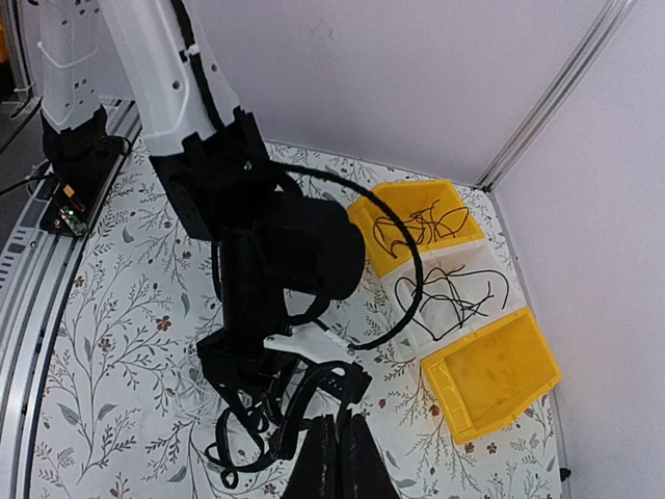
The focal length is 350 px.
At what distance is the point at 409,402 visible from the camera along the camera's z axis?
408 millimetres

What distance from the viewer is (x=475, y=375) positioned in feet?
1.484

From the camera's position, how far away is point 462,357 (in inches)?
18.27

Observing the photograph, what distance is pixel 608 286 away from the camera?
433mm

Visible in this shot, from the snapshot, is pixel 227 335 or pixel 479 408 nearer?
pixel 227 335

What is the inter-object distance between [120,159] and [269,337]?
0.404 metres

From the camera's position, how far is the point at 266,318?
29.0 centimetres

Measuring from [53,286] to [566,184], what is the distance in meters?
0.815

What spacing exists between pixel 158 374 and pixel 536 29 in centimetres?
76.1

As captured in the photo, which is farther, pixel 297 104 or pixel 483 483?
pixel 297 104

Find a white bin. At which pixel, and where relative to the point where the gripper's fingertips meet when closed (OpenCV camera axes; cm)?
(457, 296), offset (18.9, 2.4, 42.6)

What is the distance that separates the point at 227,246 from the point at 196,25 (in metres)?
0.171

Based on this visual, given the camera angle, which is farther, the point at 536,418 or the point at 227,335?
the point at 536,418

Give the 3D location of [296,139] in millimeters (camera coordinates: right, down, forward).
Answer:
(-73, -211, 672)

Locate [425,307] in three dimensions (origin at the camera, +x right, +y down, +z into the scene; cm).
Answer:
(13.2, 8.6, 49.4)

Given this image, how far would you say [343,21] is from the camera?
479mm

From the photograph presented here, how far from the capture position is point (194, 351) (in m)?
0.371

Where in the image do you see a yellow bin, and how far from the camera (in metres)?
(488, 374), 0.459 metres

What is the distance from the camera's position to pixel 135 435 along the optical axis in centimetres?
29.7
